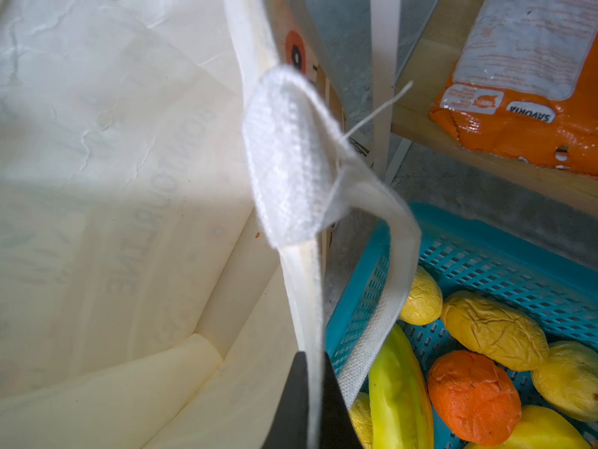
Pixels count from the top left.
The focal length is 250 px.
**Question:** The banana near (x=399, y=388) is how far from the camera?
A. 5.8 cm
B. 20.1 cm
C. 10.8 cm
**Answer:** B.

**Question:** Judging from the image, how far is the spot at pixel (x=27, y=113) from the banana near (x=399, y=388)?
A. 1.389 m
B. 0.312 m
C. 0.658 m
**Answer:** B.

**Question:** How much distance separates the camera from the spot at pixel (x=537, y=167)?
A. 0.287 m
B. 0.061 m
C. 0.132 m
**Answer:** C.

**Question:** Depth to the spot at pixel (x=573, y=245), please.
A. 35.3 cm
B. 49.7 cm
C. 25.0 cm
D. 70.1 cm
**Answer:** C.

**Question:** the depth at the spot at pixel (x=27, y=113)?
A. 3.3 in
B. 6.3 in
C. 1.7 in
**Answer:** B.

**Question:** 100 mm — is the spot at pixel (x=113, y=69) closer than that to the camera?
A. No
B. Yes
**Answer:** A.

